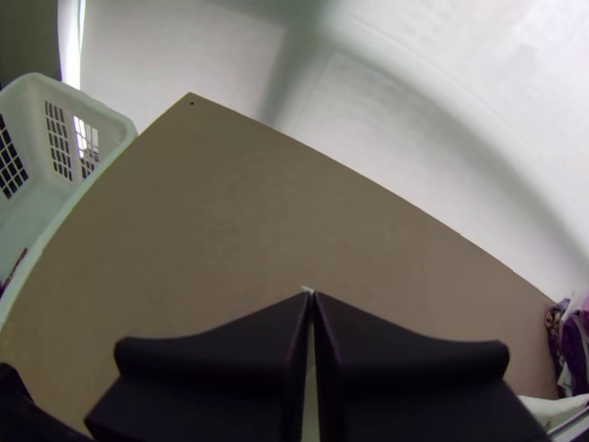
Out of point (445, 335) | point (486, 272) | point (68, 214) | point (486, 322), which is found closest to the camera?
point (68, 214)

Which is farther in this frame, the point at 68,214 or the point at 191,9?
the point at 191,9

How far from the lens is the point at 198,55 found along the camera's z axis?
0.413 metres

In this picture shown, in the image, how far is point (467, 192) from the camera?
0.484 meters

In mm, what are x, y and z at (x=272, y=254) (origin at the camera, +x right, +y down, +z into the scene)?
(-25, 37, 314)

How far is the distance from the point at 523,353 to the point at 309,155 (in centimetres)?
55.9

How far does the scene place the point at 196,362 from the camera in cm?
3.9

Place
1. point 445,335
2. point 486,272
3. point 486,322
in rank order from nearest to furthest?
point 445,335 < point 486,322 < point 486,272

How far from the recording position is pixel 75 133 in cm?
38.1

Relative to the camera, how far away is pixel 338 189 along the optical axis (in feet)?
1.332

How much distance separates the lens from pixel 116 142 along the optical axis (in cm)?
36.4

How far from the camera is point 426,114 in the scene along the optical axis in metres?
0.402

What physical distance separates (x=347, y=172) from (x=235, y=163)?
175 millimetres

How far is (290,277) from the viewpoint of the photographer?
12.07 inches

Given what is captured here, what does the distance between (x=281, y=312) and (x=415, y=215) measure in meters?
0.416

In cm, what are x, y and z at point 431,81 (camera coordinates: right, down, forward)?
(20.6, -21.5, 35.7)

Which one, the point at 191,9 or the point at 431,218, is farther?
the point at 431,218

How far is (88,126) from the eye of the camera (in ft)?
1.190

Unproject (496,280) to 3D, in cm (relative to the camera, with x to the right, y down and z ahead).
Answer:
(39.6, 11.6, 44.1)

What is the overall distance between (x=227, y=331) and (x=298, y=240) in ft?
0.907

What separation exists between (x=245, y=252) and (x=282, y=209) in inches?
3.09

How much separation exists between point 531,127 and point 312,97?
0.387 metres

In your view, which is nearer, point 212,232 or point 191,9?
point 212,232
